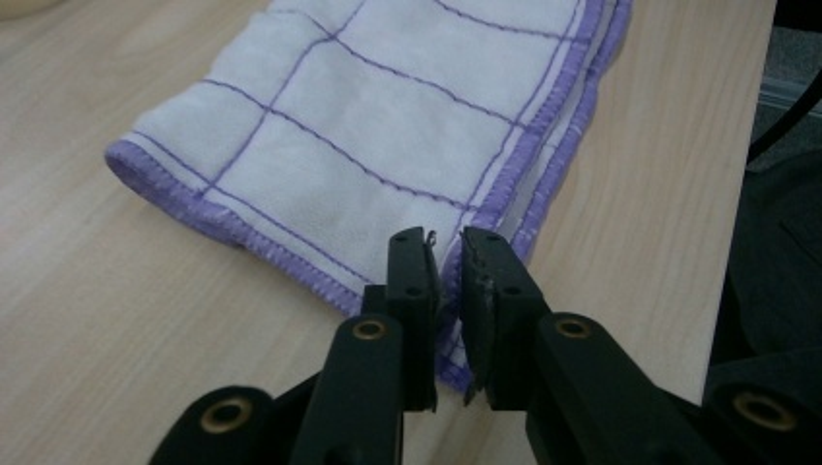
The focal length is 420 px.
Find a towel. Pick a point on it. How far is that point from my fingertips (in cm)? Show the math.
Where the fingertips would meet: at (446, 260), depth ~ 11.4 cm
Towel: at (384, 117), depth ~ 16.0 cm
Ahead = object depth - fingertip depth = 16.0 - 11.4 = 4.6 cm
Right of the fingertips ~ -2.0 cm
Down from the fingertips ~ -5.1 cm
Straight-line distance = sqrt(ahead**2 + right**2 + down**2) = sqrt(4.6**2 + (-2.0)**2 + (-5.1)**2) = 7.2 cm
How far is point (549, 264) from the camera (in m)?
0.129
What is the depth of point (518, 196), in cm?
14.0
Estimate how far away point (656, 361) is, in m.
0.113
